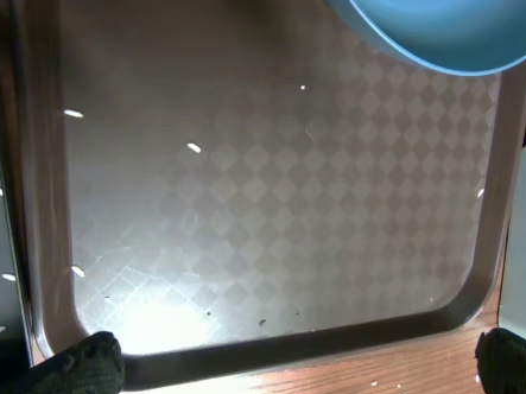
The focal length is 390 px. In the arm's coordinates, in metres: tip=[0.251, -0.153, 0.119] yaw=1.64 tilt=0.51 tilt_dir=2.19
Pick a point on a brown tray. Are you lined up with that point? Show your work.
Brown tray: at (287, 247)
Going straight down, the gripper lands at: (195, 233)
Error right in the image: about 0.054 m
Error up in the image: about -0.014 m
Image right, in the arm's axes = (cos(yaw), sin(yaw)) = (cos(1.64), sin(1.64)) = (-0.069, 0.998)
Image up, in the arm's axes = (-sin(yaw), cos(yaw)) = (-0.998, -0.069)
Move = error right * image right + error up * image up = 0.054 * (-0.069, 0.998) + (-0.014) * (-0.998, -0.069) = (0.010, 0.055) m
Goal = tip + move = (0.251, -0.153) + (0.010, 0.055) = (0.261, -0.098) m
Length of the move = sqrt(0.010^2 + 0.055^2) = 0.056 m
Lined up (within 0.02 m)? 0.056 >= 0.02, so no
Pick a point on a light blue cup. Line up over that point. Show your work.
Light blue cup: at (467, 37)
Going straight down, the gripper lands at: (195, 233)
Error right in the image: about 0.163 m
Error up in the image: about 0.112 m
Image right, in the arm's axes = (cos(yaw), sin(yaw)) = (cos(1.64), sin(1.64)) = (-0.069, 0.998)
Image up, in the arm's axes = (-sin(yaw), cos(yaw)) = (-0.998, -0.069)
Move = error right * image right + error up * image up = 0.163 * (-0.069, 0.998) + 0.112 * (-0.998, -0.069) = (-0.123, 0.155) m
Goal = tip + move = (0.251, -0.153) + (-0.123, 0.155) = (0.128, 0.002) m
Length of the move = sqrt((-0.123)^2 + 0.155^2) = 0.198 m
Lined up before the move (within 0.02 m)? 0.198 >= 0.02, so no
